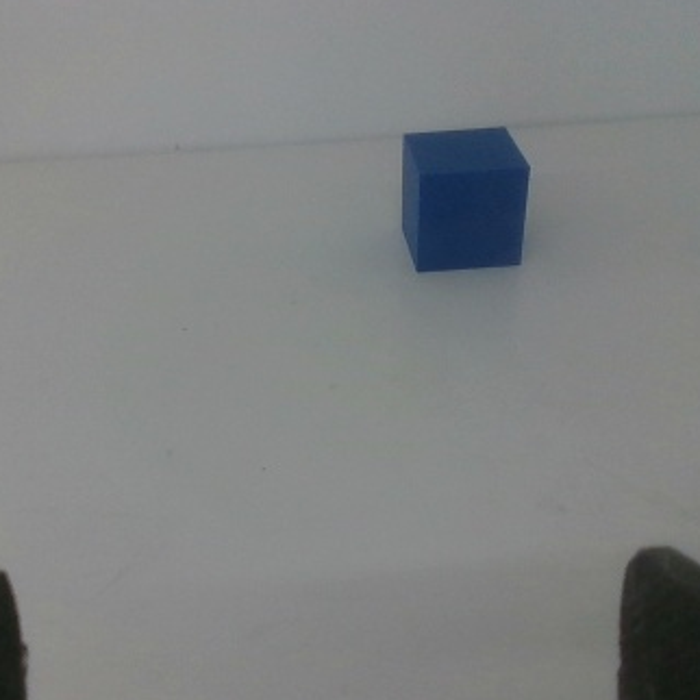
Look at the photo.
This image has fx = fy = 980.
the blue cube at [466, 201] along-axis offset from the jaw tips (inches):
13.5
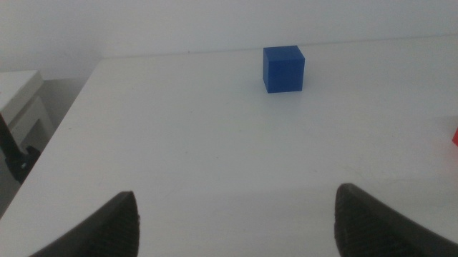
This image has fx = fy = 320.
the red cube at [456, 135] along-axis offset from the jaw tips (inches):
9.0
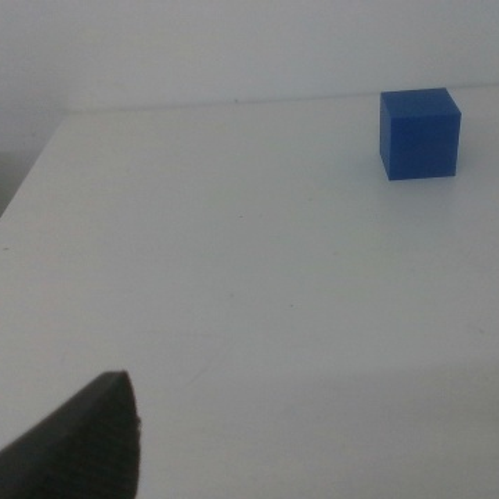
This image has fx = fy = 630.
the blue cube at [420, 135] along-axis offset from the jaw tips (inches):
13.5
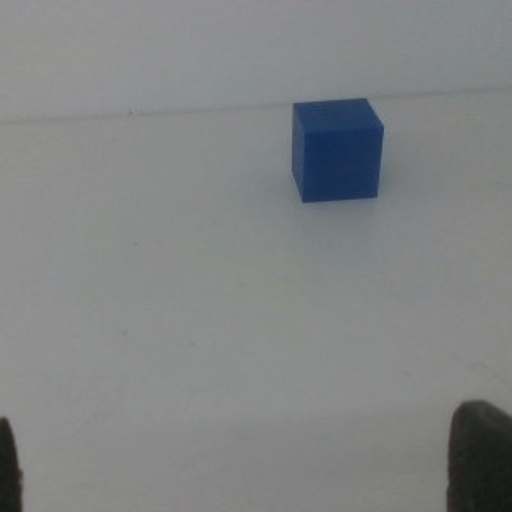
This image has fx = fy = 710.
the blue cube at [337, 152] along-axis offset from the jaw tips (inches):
13.5
